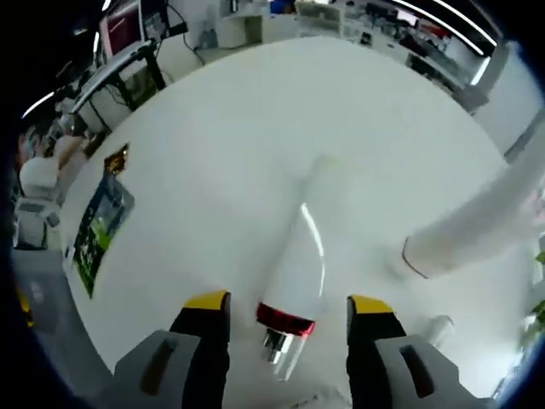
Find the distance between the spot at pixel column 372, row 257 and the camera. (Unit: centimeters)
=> 14.5 centimeters
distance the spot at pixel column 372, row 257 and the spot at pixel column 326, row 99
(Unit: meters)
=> 0.236 meters
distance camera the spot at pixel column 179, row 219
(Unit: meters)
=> 0.154 meters
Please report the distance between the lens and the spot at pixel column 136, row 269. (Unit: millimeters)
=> 131 millimeters
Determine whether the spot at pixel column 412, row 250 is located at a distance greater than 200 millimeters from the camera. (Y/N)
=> N
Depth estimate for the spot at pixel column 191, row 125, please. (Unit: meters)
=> 0.207 meters
